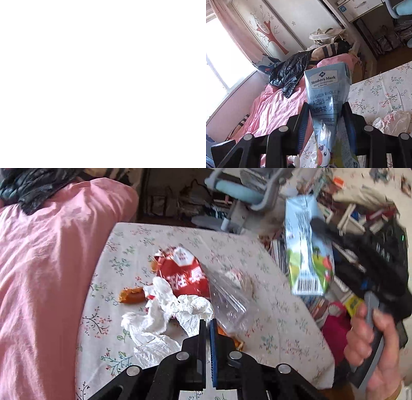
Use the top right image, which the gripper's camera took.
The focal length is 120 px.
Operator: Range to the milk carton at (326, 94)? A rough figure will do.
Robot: 11 cm
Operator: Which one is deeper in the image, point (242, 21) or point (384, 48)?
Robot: point (242, 21)
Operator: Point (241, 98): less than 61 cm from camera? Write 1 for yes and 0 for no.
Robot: 0
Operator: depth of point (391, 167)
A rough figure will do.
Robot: 15 cm
